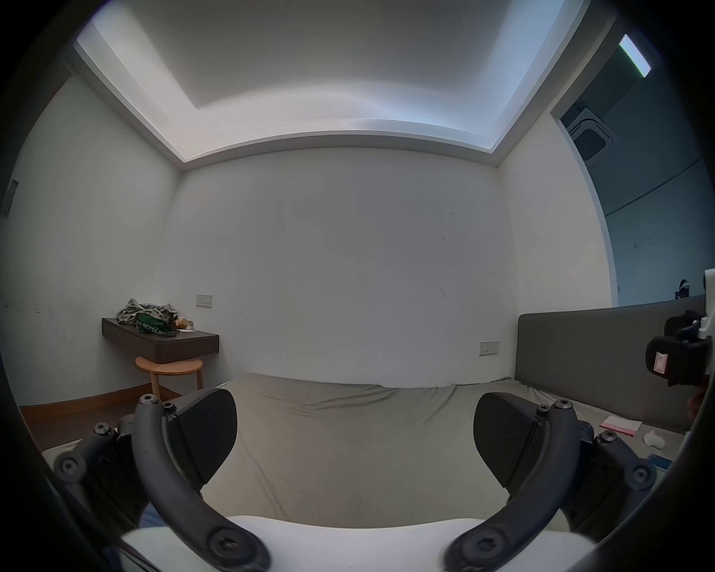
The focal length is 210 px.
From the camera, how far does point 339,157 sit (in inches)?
60.15

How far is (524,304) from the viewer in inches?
50.72

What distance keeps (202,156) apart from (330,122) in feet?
4.172

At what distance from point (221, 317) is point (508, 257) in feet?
7.411

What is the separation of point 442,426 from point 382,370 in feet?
2.006

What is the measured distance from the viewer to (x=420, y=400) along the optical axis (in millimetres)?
1043

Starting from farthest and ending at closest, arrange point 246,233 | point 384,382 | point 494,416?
1. point 246,233
2. point 384,382
3. point 494,416

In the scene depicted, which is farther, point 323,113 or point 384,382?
point 323,113

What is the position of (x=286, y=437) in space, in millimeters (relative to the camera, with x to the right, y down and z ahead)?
(-265, 555, 628)

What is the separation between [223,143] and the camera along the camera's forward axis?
148.3cm

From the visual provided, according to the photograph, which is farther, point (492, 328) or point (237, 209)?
point (237, 209)

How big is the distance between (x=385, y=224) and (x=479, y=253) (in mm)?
739

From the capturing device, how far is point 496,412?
6.8 cm

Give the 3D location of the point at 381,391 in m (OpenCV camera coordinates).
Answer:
(0.143, 0.640, 1.197)

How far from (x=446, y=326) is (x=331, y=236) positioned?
1000mm

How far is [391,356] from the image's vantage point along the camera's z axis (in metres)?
1.325

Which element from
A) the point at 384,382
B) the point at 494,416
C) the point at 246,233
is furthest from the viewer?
the point at 246,233

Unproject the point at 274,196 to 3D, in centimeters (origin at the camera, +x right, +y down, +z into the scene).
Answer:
(-65.6, -71.4, 148.7)

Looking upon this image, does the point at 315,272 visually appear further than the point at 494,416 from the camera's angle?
Yes

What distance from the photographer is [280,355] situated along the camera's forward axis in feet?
4.377

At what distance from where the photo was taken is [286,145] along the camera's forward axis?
1.493 m

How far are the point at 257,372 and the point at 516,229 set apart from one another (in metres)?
2.272

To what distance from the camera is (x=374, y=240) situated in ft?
4.687
